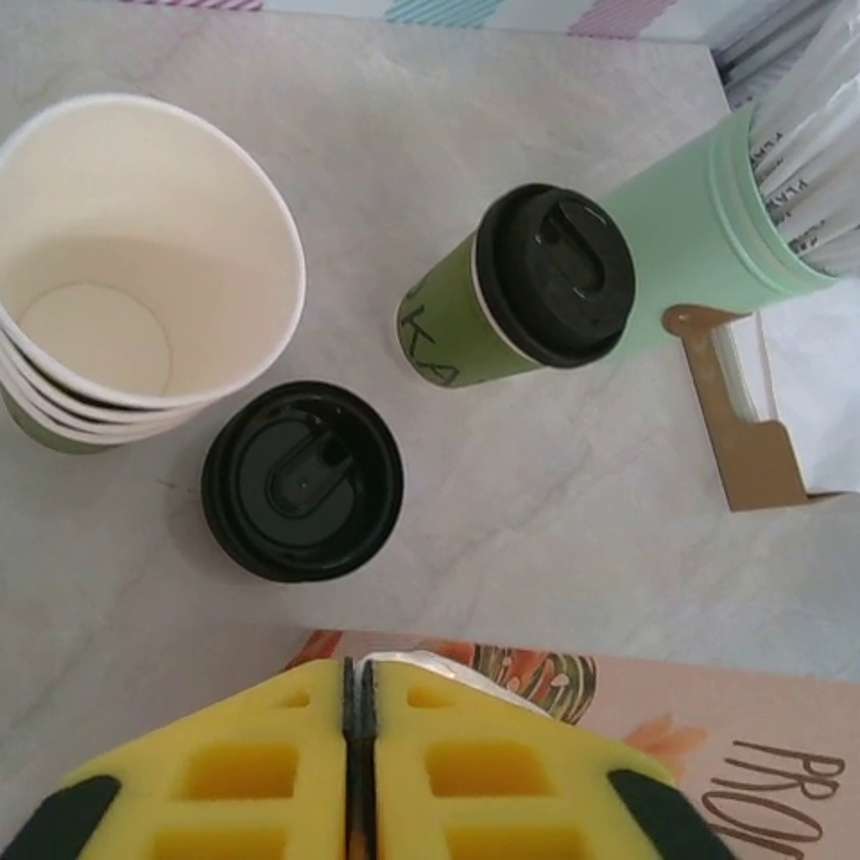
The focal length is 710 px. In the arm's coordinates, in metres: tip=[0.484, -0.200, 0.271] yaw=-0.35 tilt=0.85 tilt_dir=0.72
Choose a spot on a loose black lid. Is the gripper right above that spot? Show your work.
Loose black lid: pixel (303, 481)
Spot straight below the gripper: (80, 648)
Gap right in the picture: about 0.087 m
Gap up in the picture: about 0.074 m
Picture right, in the arm's axes = (cos(yaw), sin(yaw)) = (cos(-0.35), sin(-0.35)) = (0.939, -0.343)
Picture up, in the arm's axes = (-sin(yaw), cos(yaw)) = (0.343, 0.939)
Move = gap right * picture right + gap up * picture up = 0.087 * (0.939, -0.343) + 0.074 * (0.343, 0.939) = (0.107, 0.040) m
Target = tip + move = (0.484, -0.200) + (0.107, 0.040) = (0.591, -0.160) m
Length of the move = sqrt(0.107^2 + 0.040^2) = 0.114 m
Lined up (within 0.02 m)? 0.114 >= 0.02, so no
